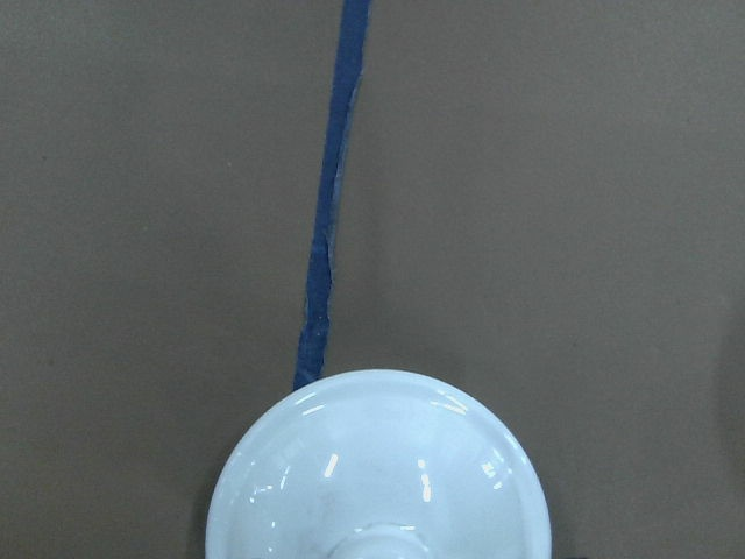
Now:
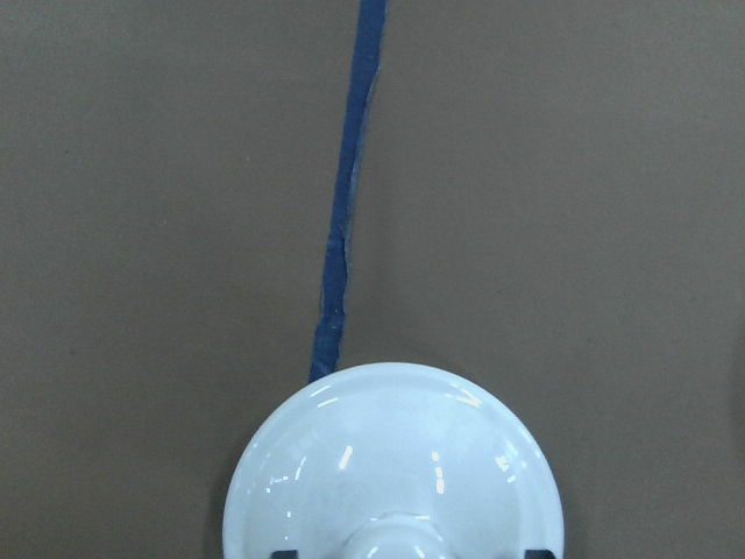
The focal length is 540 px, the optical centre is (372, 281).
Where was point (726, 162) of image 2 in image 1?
[710, 165]
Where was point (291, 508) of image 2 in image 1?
[275, 518]
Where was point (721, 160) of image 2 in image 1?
[704, 163]
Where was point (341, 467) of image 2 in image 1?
[326, 476]
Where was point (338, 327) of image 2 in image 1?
[322, 334]
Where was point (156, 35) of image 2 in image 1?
[136, 39]
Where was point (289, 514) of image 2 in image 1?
[273, 524]
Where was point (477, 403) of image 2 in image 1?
[463, 410]
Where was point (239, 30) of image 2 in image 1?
[220, 34]
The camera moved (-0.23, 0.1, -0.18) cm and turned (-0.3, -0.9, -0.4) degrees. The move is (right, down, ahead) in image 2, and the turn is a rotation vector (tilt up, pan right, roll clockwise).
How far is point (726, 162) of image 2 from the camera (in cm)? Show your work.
Match in image 1: (710, 165)
Lens distortion: small
Without the rotation = (710, 165) rotated by (0.3, 0.9, 0.4) degrees = (723, 163)
Parallax in x = 723 − 726 = -3 px, too small to triangulate
Depth ≈ 19.1 cm
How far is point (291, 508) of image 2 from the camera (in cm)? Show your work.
Match in image 1: (275, 518)
Lens distortion: small
Without the rotation = (275, 518) rotated by (0.3, 0.9, 0.4) degrees = (282, 513)
Parallax in x = 282 − 291 = -9 px, too small to triangulate
Depth ≈ 17.4 cm
